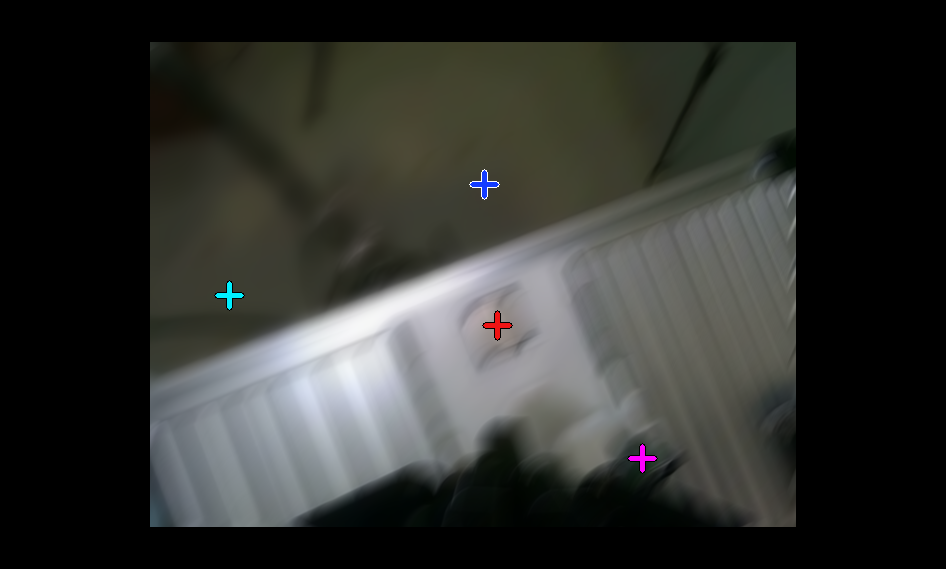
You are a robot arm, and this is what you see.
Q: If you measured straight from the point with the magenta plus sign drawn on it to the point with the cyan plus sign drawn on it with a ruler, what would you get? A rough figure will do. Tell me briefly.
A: My estimate is 118 centimetres.
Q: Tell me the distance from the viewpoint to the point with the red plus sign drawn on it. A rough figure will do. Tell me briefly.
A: 35 centimetres from the camera.
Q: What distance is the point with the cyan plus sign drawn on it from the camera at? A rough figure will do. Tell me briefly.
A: 114 centimetres, roughly.
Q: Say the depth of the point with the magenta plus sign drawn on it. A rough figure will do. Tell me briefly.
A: Looks like 31 centimetres.
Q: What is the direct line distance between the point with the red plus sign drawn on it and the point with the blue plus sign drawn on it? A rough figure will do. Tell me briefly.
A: Straight line: 99 centimetres.
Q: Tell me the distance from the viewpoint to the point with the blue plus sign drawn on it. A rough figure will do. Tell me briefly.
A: I'd say 127 centimetres.
